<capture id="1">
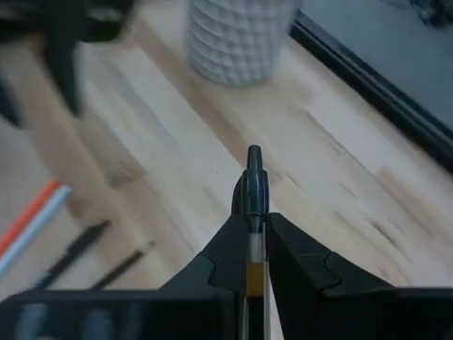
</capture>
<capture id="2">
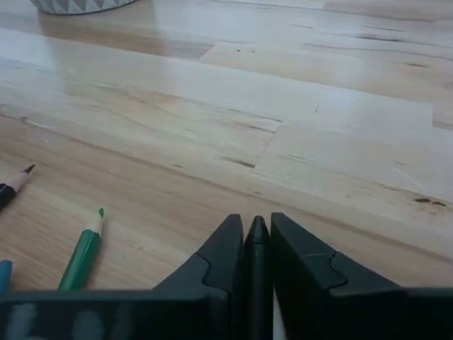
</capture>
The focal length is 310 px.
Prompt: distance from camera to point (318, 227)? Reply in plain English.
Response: That's 0.11 m.

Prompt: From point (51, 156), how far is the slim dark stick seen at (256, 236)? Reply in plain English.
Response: 0.10 m or so.

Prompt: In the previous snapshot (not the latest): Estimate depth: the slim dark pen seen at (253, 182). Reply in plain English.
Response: 0.11 m.

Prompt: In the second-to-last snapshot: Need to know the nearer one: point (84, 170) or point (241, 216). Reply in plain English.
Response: Point (241, 216), I think.

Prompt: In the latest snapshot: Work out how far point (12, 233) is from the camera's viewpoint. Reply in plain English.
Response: Approximately 0.11 m.

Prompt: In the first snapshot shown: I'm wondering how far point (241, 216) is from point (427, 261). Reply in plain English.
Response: Roughly 0.31 m.

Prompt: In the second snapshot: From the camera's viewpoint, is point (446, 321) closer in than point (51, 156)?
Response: Yep

